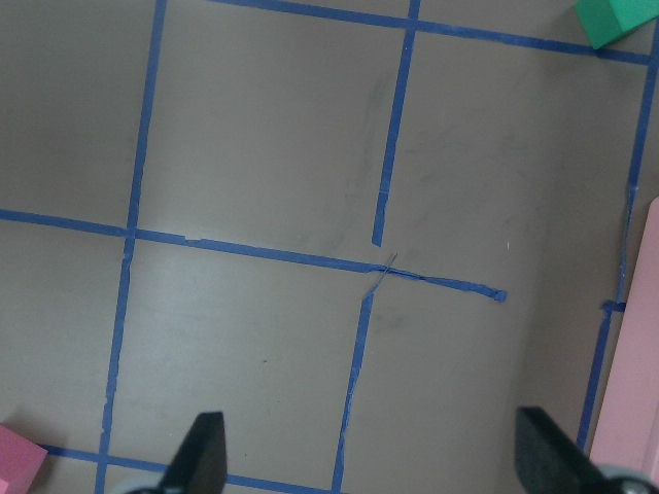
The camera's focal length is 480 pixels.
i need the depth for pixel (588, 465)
4.4 inches
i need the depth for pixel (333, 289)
18.5 inches
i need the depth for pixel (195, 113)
18.3 inches
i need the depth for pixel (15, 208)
18.7 inches
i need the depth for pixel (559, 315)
18.4 inches
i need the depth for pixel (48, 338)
18.9 inches
